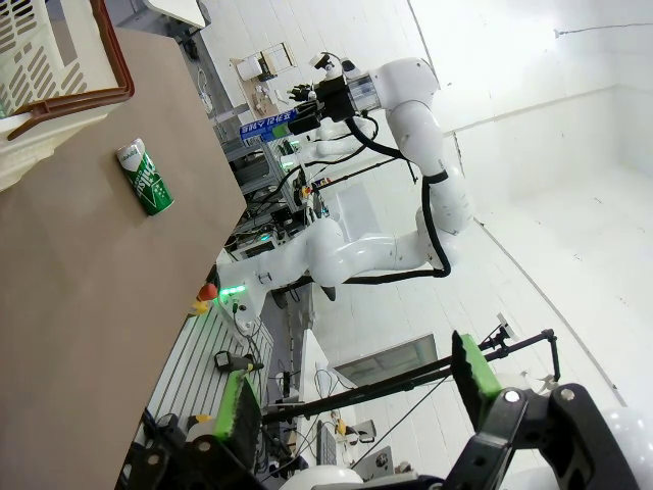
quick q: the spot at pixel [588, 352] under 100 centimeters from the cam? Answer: no
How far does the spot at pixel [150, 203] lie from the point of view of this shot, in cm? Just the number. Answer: 58.8
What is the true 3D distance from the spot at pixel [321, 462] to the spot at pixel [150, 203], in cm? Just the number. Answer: 93.8
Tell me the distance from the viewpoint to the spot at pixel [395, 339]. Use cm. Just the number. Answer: 366.1
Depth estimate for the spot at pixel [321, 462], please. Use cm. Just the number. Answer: 105.5
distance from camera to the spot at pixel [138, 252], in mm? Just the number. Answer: 544
